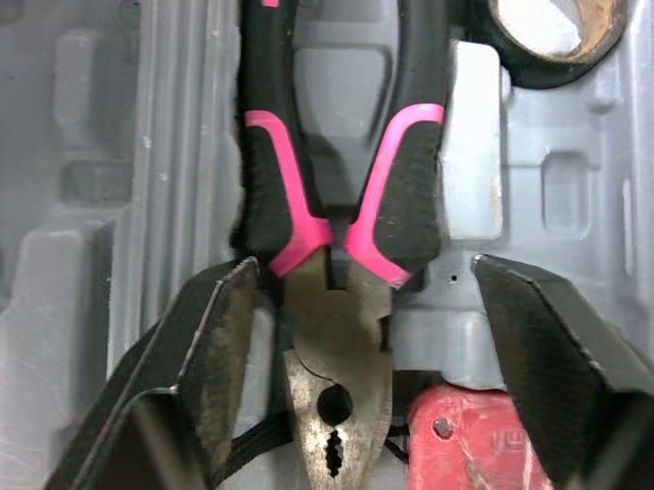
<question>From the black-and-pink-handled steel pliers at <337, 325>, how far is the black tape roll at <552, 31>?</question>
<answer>Best guess: 9.4 cm.</answer>
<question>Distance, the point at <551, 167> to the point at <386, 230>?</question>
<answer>About 5.1 cm, straight-line.</answer>
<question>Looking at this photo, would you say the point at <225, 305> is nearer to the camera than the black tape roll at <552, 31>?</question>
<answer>Yes.</answer>
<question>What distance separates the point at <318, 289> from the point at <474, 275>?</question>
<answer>About 4.0 cm.</answer>
